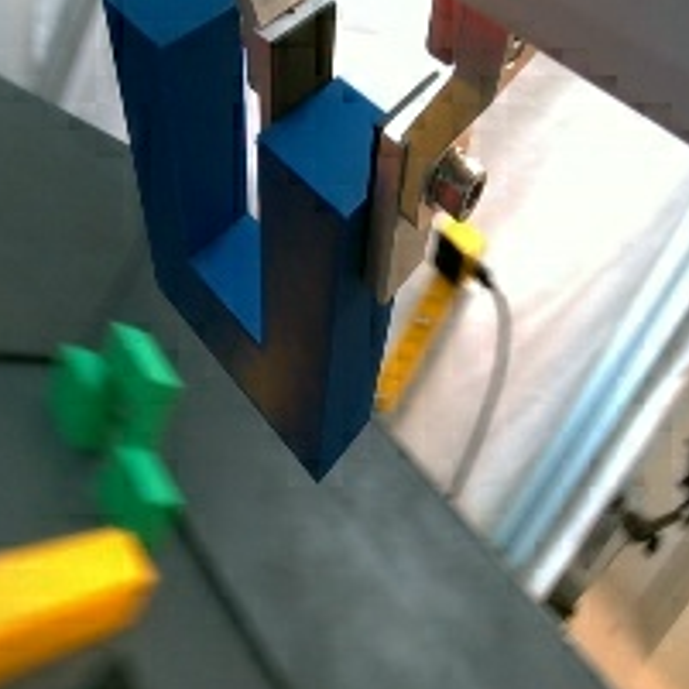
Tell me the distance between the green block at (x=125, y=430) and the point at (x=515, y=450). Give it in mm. ~389 millimeters
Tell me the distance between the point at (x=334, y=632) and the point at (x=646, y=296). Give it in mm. ~375 millimeters
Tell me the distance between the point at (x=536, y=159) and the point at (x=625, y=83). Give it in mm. ~571 millimeters
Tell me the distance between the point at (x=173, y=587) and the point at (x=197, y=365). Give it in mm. ~190 millimeters
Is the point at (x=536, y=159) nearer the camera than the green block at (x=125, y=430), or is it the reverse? The green block at (x=125, y=430)
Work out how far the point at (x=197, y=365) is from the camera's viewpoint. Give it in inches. ~22.4 inches
